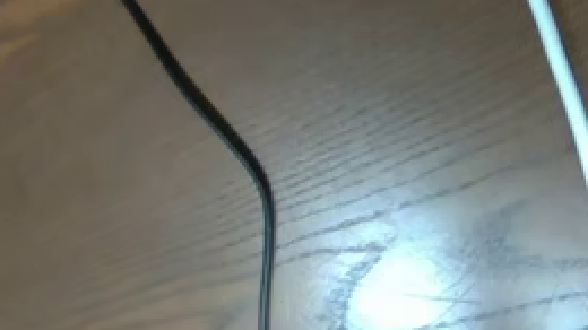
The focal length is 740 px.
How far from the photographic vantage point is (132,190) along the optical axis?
40.3 centimetres

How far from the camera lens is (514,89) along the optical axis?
34.3cm

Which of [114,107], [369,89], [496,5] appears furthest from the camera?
[114,107]

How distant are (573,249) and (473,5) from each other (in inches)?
5.15

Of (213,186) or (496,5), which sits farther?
(213,186)

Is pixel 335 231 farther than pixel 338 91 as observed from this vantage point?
Yes

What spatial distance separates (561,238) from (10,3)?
0.31 m

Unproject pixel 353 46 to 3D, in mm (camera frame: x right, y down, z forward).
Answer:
(29, -58, 351)

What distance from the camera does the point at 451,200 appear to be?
1.210ft

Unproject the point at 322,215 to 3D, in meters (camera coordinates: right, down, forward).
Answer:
(0.015, 0.026, 0.386)

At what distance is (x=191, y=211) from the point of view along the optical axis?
1.312 ft

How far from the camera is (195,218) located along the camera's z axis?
40.1 centimetres

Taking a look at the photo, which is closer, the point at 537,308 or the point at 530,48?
the point at 530,48

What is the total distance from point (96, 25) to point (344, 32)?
0.13 m

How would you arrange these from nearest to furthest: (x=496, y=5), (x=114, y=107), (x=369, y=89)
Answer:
(x=496, y=5) → (x=369, y=89) → (x=114, y=107)

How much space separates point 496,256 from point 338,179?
0.09 meters

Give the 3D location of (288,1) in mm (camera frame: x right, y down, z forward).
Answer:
(-3, -79, 349)

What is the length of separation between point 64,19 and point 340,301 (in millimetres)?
208

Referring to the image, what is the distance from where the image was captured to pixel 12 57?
1.275 ft

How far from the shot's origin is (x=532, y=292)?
37.8cm

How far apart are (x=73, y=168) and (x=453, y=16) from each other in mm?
219

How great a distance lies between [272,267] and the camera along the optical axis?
15.84 inches

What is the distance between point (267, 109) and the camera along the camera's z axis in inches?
14.60
